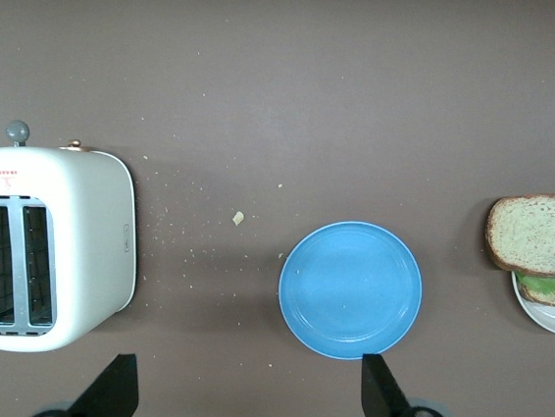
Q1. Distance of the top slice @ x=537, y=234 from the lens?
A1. roughly 49.6 cm

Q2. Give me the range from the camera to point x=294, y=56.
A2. roughly 52.6 cm

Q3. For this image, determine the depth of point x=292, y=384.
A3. roughly 56.3 cm

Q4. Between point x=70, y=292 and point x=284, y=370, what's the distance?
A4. roughly 32.3 cm

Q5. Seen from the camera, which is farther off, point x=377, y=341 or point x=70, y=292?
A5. point x=377, y=341

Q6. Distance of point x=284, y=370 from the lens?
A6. roughly 56.2 cm

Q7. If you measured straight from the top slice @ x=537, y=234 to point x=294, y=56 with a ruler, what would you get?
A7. roughly 40.1 cm

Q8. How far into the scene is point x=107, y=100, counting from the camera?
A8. roughly 53.6 cm

